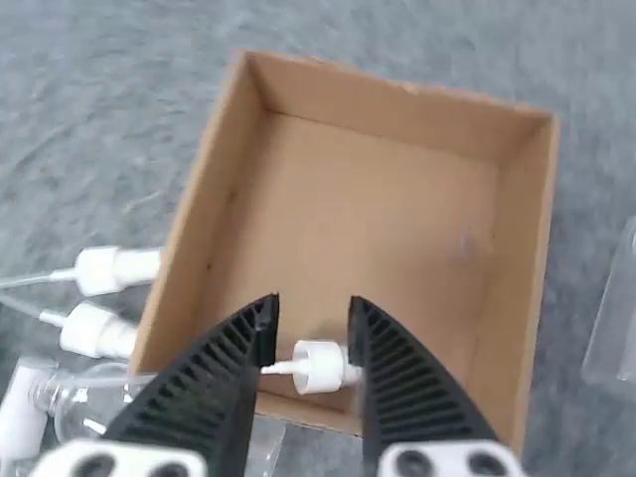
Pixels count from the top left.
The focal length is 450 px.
Calculate the distance from the spot at pixel column 556, row 257 to the open cardboard box near column 397, row 220. [cm] Round it.
Answer: approx. 8 cm
Depth reading at the open cardboard box near column 397, row 220 in cm? Round it.
Answer: approx. 25 cm
Does the camera see the spot at pixel column 533, row 208 from a shorter distance than the spot at pixel column 266, row 256? Answer yes or no.
Answer: yes
How far is the spot at pixel column 214, row 215 from where the picture was taken in cm? Round it.
Answer: approx. 24 cm
Tell me how far into the scene the spot at pixel column 556, row 257 sits, measured from the camera. [cm] Round it.
Answer: approx. 23 cm
Estimate depth: the spot at pixel column 104, row 405. [cm] Round it.
Answer: approx. 23 cm
